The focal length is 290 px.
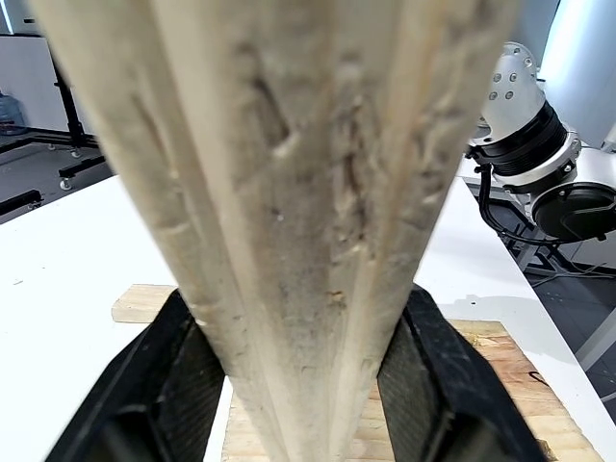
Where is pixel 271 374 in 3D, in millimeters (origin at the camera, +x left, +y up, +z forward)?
(9, -30, 73)

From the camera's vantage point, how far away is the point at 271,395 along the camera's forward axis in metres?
0.079

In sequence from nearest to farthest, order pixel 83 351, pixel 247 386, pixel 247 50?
pixel 247 50, pixel 247 386, pixel 83 351

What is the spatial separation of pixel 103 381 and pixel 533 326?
1.242ft

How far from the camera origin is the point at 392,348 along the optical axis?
0.229 feet

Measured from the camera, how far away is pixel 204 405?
2.63 inches

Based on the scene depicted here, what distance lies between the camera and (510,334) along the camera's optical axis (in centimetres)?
29.6

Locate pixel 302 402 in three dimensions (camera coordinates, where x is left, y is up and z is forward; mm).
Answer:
(1, -42, 81)

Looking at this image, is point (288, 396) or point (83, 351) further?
point (83, 351)

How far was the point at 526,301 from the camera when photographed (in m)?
0.341

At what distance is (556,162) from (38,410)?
1.439ft

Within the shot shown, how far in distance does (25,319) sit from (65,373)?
0.076 m

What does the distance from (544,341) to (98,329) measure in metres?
0.417

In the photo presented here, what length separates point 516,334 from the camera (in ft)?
0.974

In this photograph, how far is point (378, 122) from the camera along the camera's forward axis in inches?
1.53

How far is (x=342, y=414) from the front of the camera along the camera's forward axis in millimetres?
88

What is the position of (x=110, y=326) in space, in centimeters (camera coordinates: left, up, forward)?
(16.7, -6.3, 24.8)

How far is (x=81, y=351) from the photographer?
22.8cm

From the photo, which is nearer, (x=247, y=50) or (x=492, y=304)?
(x=247, y=50)

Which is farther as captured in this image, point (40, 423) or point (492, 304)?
point (492, 304)

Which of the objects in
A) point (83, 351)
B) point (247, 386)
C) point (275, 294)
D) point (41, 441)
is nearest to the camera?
point (275, 294)

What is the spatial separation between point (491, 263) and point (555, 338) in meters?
0.126

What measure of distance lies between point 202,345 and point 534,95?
30.1 centimetres
